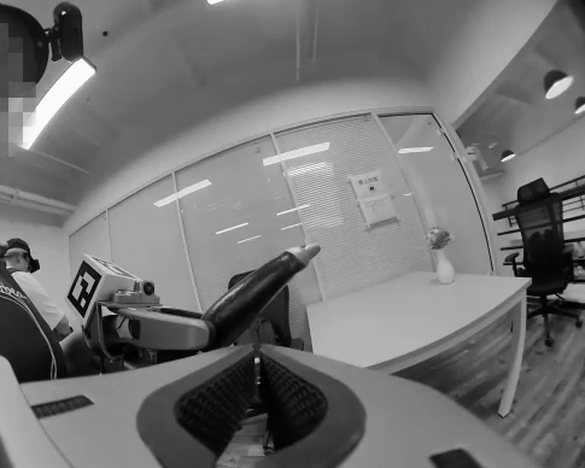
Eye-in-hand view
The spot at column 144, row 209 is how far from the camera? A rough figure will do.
1.7 m
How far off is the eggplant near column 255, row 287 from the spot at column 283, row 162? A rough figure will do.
1.8 m
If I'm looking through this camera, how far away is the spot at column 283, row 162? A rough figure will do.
1.8 m
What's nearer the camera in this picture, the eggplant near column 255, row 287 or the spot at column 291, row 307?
the eggplant near column 255, row 287
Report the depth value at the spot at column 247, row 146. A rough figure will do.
1.8 m
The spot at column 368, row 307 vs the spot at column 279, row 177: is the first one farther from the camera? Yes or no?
no
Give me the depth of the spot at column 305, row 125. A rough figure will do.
1.8 m
